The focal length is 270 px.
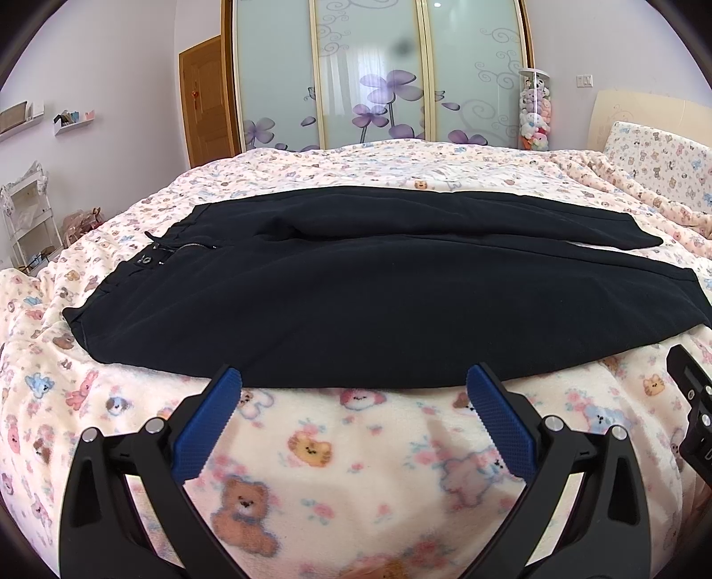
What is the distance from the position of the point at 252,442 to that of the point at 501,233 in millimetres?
324

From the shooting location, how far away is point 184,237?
367 millimetres

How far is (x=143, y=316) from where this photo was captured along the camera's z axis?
20.1 centimetres

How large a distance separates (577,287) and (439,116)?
2.093m

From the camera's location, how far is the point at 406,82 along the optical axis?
1.619 metres

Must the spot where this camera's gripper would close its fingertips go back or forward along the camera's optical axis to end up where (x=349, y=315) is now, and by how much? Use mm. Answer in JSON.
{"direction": "forward", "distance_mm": 62}

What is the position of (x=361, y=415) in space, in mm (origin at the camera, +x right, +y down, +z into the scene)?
(3, 64, 131)

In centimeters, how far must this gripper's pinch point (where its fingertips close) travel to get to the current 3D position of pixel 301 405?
4.0

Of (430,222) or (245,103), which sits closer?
(430,222)

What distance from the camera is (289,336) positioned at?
0.178 metres

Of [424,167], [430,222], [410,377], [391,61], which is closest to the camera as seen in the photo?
[410,377]

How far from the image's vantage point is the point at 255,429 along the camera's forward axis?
0.124 metres

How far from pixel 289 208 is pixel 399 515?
31.1 cm

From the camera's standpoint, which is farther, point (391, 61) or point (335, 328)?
point (391, 61)

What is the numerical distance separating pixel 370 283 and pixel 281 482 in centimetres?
15.8

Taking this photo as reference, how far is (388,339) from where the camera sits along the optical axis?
17.3 centimetres

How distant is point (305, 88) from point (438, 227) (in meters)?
2.117

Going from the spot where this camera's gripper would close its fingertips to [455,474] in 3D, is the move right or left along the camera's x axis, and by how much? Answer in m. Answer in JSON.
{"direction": "right", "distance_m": 0.045}

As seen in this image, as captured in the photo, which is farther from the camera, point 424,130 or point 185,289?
point 424,130

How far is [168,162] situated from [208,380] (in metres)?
3.219

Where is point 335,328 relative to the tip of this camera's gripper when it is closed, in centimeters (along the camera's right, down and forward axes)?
(-1.3, -0.9, 5.2)

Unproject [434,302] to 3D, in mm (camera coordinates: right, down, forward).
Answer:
(59, 9, 196)

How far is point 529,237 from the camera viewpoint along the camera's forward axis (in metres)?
0.279

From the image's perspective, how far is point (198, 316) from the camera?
0.600 ft

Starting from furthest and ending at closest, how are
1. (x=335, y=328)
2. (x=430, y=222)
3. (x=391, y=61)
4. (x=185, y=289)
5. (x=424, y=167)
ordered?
1. (x=391, y=61)
2. (x=424, y=167)
3. (x=430, y=222)
4. (x=185, y=289)
5. (x=335, y=328)

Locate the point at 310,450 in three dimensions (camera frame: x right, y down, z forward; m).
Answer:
(-0.022, 0.077, 0.115)

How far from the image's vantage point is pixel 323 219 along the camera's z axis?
0.305m
